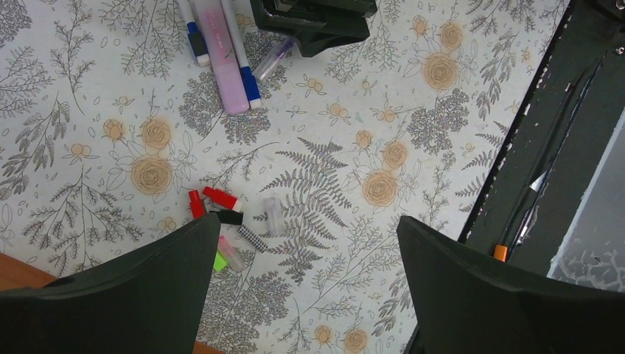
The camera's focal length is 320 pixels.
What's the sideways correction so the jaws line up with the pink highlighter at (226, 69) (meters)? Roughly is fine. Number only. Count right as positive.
-0.08
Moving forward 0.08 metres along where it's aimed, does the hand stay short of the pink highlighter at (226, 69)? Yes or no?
yes
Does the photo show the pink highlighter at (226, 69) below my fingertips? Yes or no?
no
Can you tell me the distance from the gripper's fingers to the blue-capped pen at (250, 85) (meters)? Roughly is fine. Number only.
0.21
